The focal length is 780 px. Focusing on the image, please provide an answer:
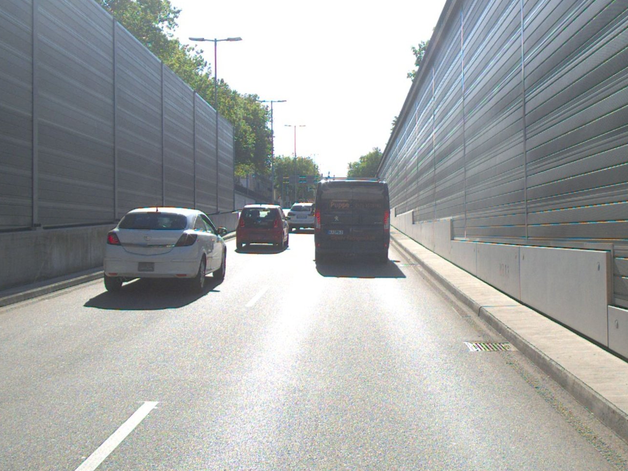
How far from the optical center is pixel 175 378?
700cm

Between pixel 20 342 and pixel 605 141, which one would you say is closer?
pixel 605 141

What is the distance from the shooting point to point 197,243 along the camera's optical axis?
43.9ft

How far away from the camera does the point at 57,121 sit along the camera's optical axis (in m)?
15.8

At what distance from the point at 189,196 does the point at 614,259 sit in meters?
22.0

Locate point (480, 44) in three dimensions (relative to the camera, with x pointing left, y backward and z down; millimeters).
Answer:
(-3272, -15136, -3582)

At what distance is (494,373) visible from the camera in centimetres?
731

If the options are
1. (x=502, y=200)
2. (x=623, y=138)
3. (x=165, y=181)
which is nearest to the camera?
(x=623, y=138)

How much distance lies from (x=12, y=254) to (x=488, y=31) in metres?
9.12

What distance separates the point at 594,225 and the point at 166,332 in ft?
16.9

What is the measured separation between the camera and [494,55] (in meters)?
13.7

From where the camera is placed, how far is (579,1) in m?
8.60

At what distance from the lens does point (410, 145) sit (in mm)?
33310

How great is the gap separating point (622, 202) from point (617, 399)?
226 cm

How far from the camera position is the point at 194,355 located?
8.11 m

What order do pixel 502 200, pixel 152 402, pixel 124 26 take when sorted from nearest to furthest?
pixel 152 402 < pixel 502 200 < pixel 124 26

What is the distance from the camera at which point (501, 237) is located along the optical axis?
13303mm

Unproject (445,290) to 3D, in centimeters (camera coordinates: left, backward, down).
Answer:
(-243, -1436, 97)

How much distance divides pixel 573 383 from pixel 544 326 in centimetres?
244

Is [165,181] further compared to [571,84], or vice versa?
[165,181]

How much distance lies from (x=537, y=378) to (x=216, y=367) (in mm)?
3025

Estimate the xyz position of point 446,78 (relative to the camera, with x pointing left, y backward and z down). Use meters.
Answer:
(-3.49, -20.34, -3.94)

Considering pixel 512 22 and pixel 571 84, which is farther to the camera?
pixel 512 22
